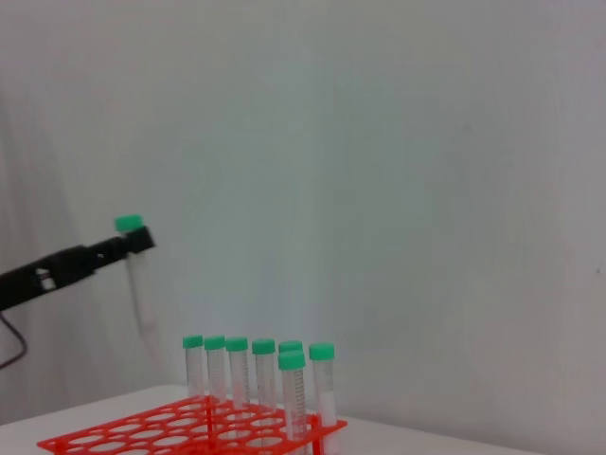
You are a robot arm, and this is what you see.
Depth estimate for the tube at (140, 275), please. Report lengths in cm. ~91.9 cm
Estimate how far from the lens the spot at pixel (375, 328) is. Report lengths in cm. ~66.3 cm
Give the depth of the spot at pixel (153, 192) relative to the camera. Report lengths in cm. ~88.6 cm
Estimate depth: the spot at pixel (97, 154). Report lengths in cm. ~96.9 cm
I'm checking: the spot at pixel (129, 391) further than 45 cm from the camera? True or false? true
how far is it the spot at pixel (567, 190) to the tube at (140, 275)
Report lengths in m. ~0.649 m
